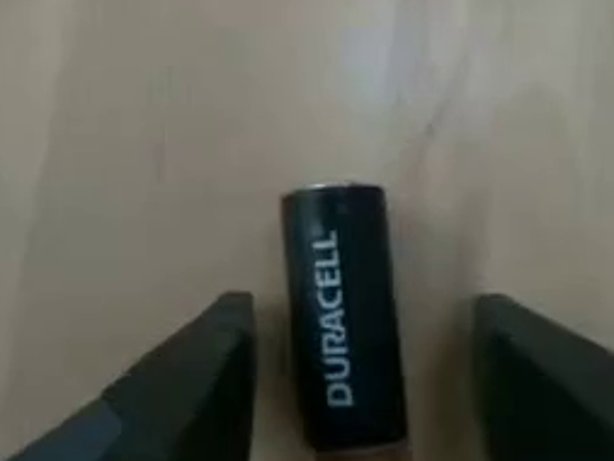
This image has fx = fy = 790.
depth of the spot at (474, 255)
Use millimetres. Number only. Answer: 103
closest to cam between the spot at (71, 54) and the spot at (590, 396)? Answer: spot at (590, 396)
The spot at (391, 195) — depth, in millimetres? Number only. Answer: 103
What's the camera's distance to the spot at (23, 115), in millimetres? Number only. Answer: 101
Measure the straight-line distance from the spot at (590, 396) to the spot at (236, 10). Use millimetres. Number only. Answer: 64
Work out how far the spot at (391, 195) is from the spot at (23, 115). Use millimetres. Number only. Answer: 49
